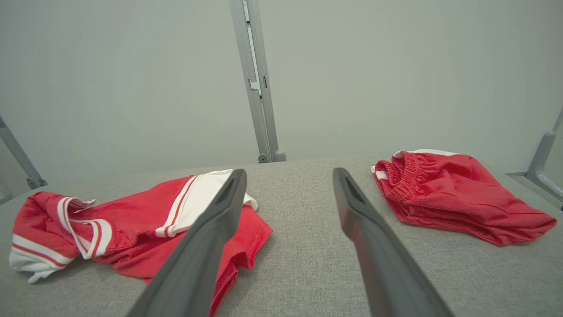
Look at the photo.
(1) How far into the scene is the surface at (145,247), counting from the camera? (Unit: mm) Tell me briefly.
Solution: The surface at (145,247) has a depth from the camera of 241 millimetres.
(2) How far into the scene is the surface at (288,153), counting from the camera? (Unit: mm) Tell me briefly.
Solution: The surface at (288,153) has a depth from the camera of 801 millimetres.
(3) How far into the scene is the surface at (71,233), counting from the camera? (Unit: mm) Tell me briefly.
Solution: The surface at (71,233) has a depth from the camera of 241 millimetres.
(4) How far into the scene is the surface at (405,85), counting from the camera? (Unit: mm) Tell me briefly.
Solution: The surface at (405,85) has a depth from the camera of 668 millimetres.
